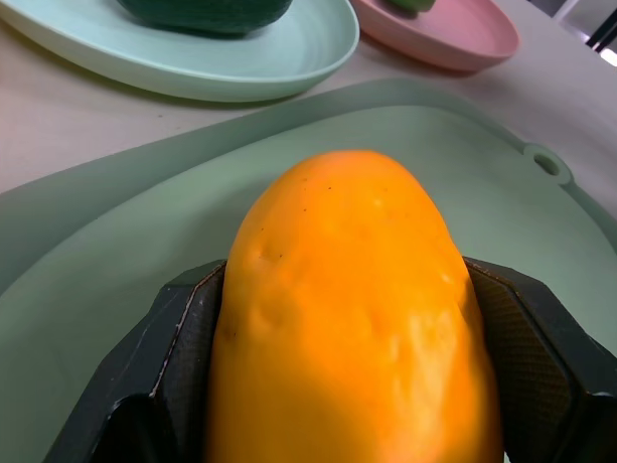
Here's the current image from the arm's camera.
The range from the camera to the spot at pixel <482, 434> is 6.6 centimeters.
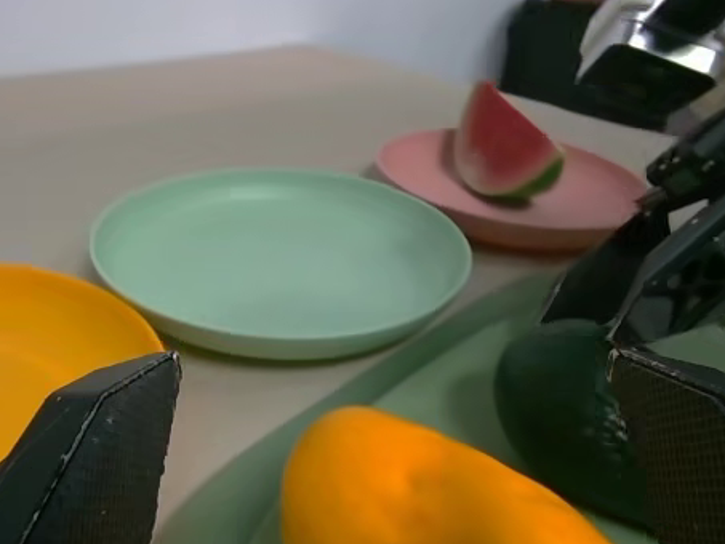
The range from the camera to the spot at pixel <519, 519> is 13.0 centimeters.
